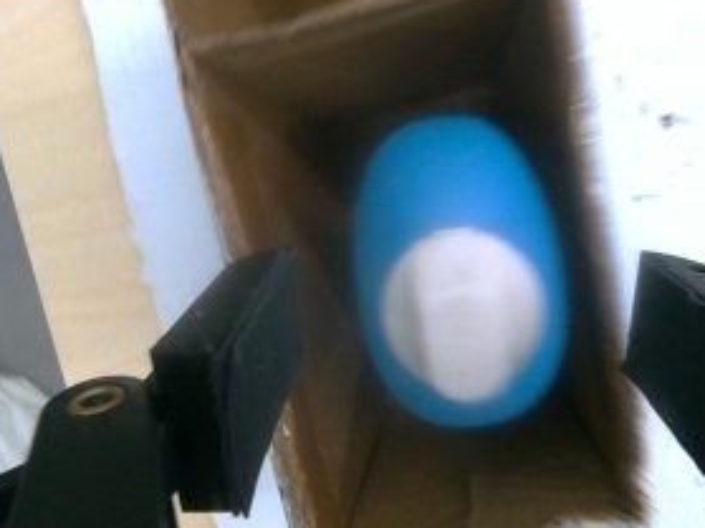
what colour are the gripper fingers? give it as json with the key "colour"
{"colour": "black"}
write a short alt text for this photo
rounded object in an open box, seen from a gripper
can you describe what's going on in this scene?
a gripper is positioned over an open brown cardboard box with a rounded blue and white object inside. the box sits on a pale surface, with a strip of light wood off to the left. the picture is a bit blurry.
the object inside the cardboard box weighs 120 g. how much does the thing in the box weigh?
120 g
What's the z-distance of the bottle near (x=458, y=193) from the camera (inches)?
6.3
